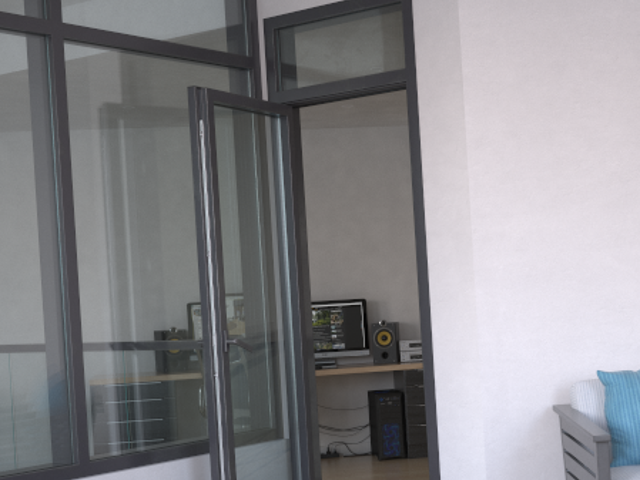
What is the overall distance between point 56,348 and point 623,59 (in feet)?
9.24

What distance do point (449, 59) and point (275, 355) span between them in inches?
63.8

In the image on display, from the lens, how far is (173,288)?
587 centimetres

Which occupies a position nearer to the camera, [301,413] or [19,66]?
[19,66]

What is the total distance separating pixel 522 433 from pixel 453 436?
31 cm

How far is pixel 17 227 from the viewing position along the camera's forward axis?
5.24 metres

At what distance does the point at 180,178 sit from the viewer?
5.97 meters

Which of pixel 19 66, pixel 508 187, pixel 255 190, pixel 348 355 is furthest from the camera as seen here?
pixel 348 355

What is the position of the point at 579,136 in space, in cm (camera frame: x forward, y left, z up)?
(570, -118, 47)

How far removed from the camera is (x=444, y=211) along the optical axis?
5725 mm

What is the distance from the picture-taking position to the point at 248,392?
584 centimetres

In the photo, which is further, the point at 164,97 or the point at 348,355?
the point at 348,355

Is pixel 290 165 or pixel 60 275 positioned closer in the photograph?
pixel 60 275

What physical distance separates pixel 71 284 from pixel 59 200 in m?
0.35

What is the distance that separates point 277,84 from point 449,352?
1646 millimetres

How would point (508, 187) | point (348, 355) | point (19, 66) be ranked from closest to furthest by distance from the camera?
point (19, 66) → point (508, 187) → point (348, 355)

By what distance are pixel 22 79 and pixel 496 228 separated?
211cm

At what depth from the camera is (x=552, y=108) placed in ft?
18.7

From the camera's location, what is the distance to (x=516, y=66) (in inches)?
224

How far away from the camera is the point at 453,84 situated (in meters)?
5.69

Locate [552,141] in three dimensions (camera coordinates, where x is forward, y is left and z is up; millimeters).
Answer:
(5687, -1052, 446)

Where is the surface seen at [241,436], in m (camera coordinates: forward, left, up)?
(5.76, 0.35, -0.89)

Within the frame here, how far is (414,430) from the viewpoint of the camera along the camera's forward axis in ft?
32.2
